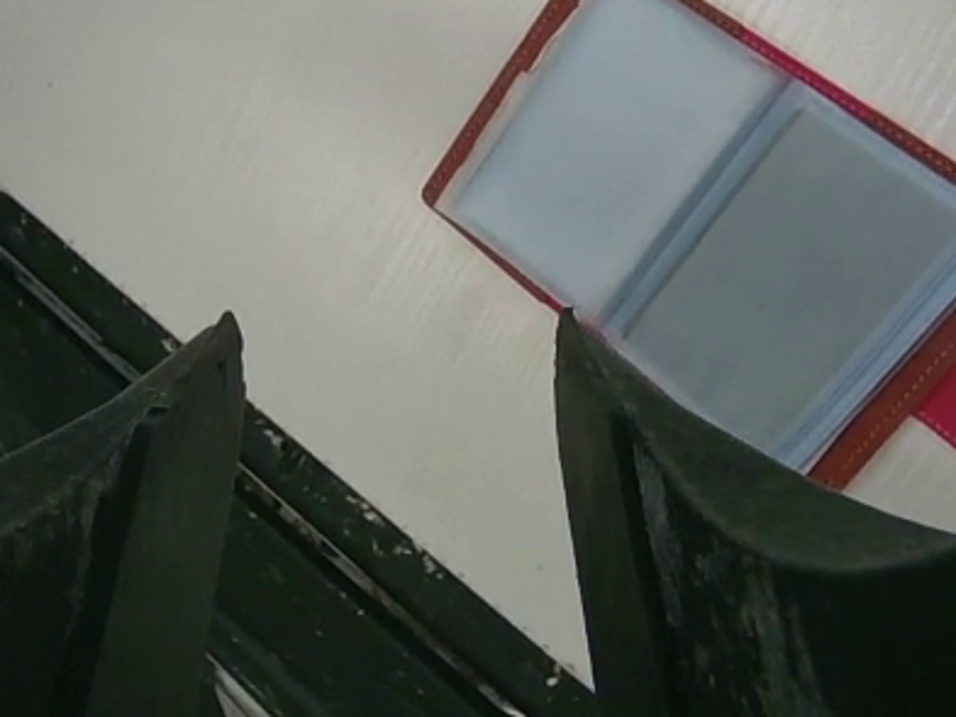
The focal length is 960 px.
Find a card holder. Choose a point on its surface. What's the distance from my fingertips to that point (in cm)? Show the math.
Where the fingertips would meet: at (396, 349), depth ≈ 14.9 cm
Card holder: at (766, 242), depth ≈ 27.2 cm
Ahead = object depth − fingertip depth = 27.2 − 14.9 = 12.3 cm
Right of the fingertips ≈ 10.0 cm
Down from the fingertips ≈ -1.4 cm
Distance = √(ahead² + right² + down²) = √(12.3² + 10.0² + (-1.4)²) = 15.9 cm
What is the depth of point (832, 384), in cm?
26.5
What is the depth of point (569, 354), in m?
0.14
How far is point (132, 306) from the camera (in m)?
0.40
